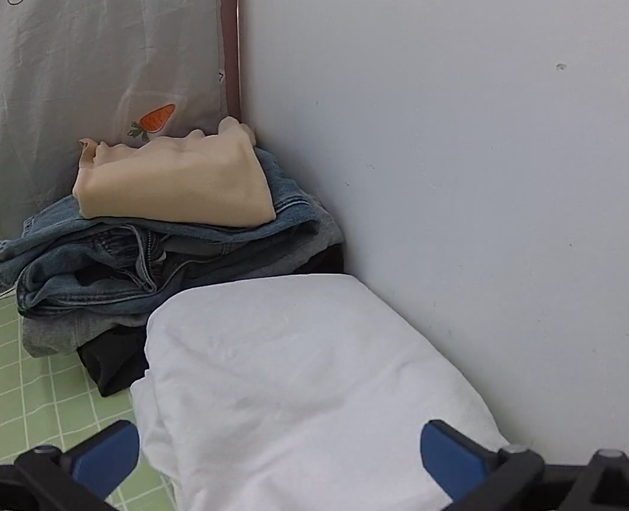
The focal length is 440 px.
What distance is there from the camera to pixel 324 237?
0.445 meters

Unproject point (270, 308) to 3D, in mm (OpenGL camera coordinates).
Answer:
(-36, -43, -358)

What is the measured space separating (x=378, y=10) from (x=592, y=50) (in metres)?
0.186

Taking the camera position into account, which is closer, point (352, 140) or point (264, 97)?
point (352, 140)

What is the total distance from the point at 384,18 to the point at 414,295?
241 mm

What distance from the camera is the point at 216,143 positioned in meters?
0.437

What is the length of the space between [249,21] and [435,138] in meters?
0.323

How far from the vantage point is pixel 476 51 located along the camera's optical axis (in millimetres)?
259

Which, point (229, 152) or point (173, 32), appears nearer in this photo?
point (229, 152)

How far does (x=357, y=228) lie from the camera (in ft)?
1.451

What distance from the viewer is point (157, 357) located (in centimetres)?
31.0

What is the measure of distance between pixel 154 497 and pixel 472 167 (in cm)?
33.8

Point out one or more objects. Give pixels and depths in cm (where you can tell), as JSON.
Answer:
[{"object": "white wall", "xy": [512, 170], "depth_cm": 26.7}, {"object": "folded white garment", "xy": [304, 396]}]

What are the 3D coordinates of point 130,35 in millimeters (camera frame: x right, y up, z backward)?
(-214, 274, -460)

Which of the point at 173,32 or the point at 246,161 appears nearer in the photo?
the point at 246,161

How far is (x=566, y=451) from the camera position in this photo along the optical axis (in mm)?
270

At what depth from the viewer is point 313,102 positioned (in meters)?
0.446

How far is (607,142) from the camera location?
7.88 inches
